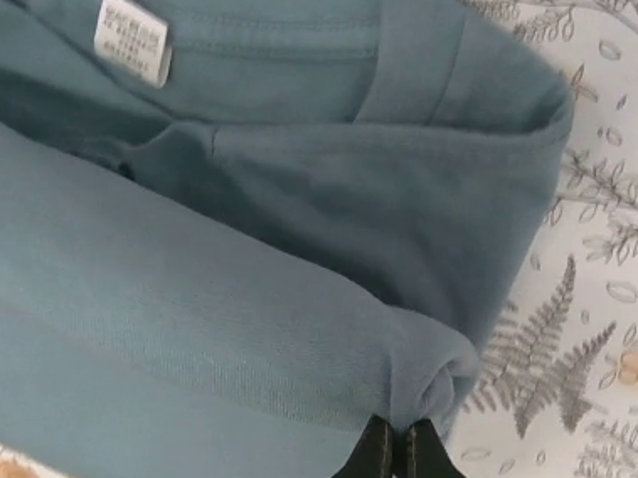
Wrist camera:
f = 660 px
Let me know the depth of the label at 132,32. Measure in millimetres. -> 201 mm
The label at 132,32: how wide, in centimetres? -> 2.6 cm
